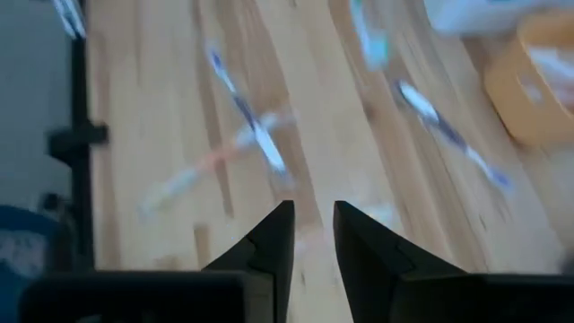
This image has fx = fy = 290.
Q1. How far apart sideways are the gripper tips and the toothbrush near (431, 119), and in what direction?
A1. Should be 6.6 inches to the right.

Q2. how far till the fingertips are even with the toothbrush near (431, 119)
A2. Roughly 10.4 inches ahead of the tips.

